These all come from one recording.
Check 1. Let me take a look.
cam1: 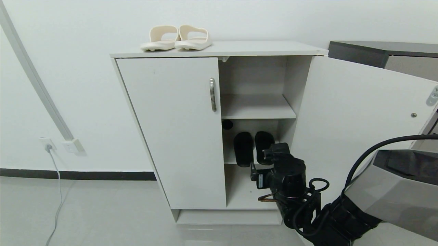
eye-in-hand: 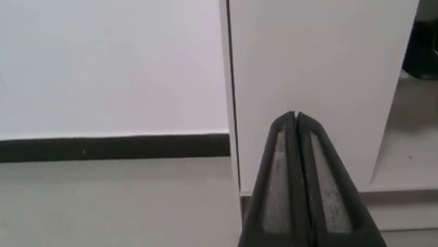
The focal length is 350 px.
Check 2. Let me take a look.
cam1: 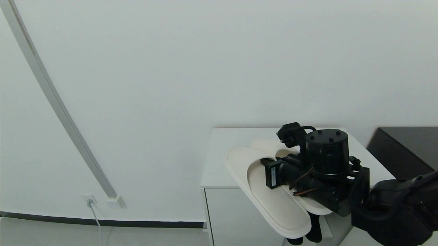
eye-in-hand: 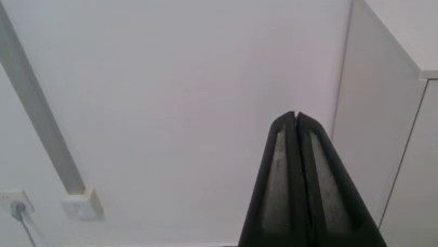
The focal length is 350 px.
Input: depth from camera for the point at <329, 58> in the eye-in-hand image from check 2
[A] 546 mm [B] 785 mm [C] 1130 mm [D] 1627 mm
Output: [A] 546 mm
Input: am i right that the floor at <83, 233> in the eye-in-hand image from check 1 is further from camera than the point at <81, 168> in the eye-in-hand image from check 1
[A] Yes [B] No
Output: [B] No
